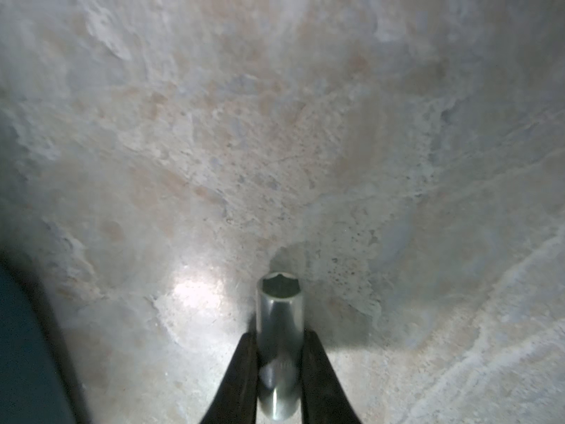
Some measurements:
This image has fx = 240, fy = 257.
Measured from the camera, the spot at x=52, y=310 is 3.7 in away.
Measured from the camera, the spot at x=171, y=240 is 3.3 in away.
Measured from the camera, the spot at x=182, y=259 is 3.4 in away.
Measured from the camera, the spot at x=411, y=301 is 3.6 in away.
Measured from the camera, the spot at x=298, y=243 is 3.4 in away.
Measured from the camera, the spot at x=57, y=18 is 2.6 in away.
